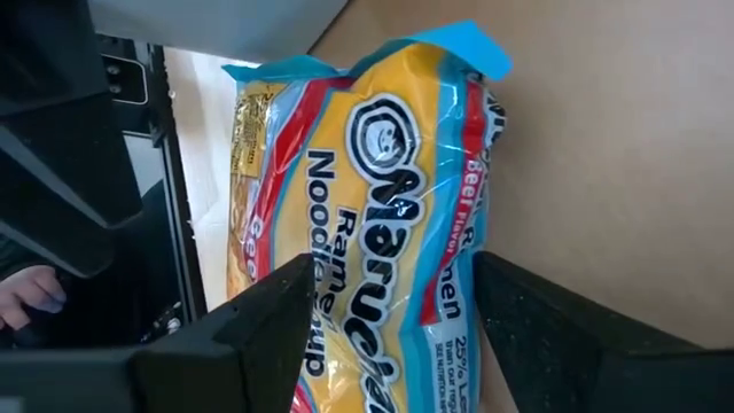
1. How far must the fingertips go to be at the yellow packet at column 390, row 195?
3.0 centimeters.
